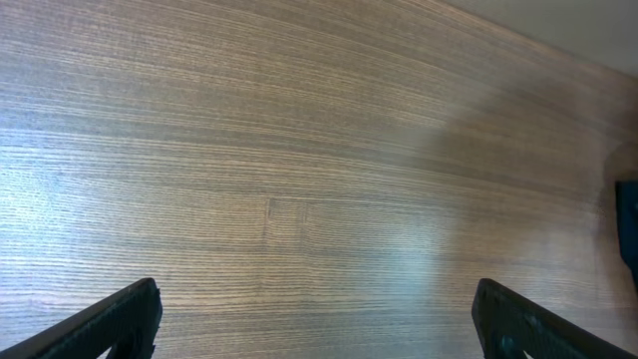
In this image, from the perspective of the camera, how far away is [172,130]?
0.281 meters

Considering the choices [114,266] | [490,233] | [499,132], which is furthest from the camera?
[499,132]

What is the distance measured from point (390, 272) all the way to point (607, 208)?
396 mm

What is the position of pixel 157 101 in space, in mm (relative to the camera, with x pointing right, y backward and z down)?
(-141, -279, -69)

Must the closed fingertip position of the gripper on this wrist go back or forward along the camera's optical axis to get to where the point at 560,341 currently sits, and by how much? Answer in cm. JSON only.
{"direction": "back", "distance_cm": 3.3}

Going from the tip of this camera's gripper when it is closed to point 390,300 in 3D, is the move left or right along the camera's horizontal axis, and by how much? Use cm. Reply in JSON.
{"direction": "right", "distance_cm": 7.3}

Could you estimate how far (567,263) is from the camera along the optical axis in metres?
0.435

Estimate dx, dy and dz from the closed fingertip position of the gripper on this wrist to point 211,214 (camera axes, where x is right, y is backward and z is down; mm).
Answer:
(-93, -187, -4)

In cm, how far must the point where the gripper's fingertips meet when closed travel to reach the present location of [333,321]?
23.4

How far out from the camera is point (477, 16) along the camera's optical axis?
1.442 feet

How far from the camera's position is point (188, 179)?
27.9 centimetres

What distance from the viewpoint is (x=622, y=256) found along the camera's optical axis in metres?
0.479

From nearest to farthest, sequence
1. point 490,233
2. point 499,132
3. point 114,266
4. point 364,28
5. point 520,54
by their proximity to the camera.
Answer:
point 114,266 → point 364,28 → point 490,233 → point 499,132 → point 520,54

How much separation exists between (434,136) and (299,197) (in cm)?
18.4

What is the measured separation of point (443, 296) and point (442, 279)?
1.8cm

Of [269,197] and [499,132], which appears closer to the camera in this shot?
[269,197]

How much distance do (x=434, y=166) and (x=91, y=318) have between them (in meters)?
0.362

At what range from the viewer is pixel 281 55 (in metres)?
0.328

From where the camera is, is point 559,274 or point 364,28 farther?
point 559,274

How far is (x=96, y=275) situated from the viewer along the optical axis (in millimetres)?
245

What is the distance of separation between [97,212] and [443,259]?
0.338 m

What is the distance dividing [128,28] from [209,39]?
0.223 ft

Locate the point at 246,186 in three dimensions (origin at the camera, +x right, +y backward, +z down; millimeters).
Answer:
(-67, -296, 6)

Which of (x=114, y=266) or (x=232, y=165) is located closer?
(x=114, y=266)

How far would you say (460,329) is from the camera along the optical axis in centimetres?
35.7

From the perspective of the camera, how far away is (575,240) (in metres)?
0.448

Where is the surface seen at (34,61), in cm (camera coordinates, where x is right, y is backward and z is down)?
(-22.4, -25.2, -9.4)
